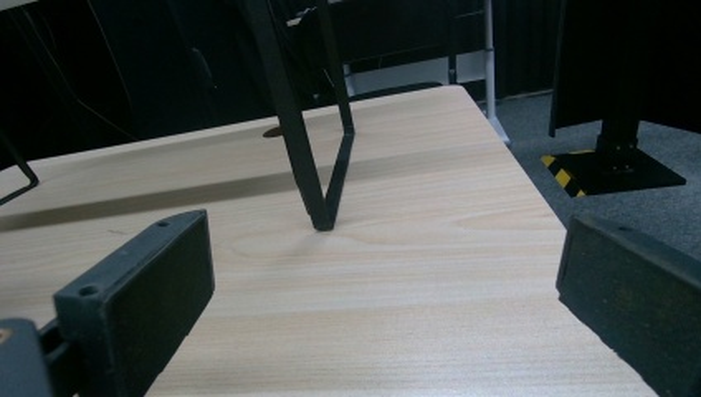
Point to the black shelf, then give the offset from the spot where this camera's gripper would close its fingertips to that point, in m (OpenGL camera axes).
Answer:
[293, 124], offset (-0.058, 0.070, -0.198)

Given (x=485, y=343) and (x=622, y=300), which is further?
(x=485, y=343)

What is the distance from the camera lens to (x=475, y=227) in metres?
0.304

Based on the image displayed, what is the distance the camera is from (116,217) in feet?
1.520

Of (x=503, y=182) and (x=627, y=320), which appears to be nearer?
(x=627, y=320)

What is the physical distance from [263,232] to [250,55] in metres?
2.280

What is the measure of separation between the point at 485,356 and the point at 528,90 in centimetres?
248.6

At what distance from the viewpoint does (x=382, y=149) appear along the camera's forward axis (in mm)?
497

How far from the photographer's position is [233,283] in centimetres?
29.6

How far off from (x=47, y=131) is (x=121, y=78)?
1.236 feet

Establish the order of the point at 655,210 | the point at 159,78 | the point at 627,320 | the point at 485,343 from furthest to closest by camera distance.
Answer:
the point at 159,78, the point at 655,210, the point at 485,343, the point at 627,320

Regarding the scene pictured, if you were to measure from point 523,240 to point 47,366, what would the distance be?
290 mm

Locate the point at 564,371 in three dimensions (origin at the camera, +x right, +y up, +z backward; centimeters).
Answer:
(11.0, -8.9, -18.3)

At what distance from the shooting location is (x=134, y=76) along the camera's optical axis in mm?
1655

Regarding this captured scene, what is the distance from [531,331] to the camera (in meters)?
0.207

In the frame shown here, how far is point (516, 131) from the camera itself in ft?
6.442

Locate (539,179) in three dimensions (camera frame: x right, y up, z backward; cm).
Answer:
(78.8, 7.9, -149.1)

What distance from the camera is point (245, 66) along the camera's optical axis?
2.360 m
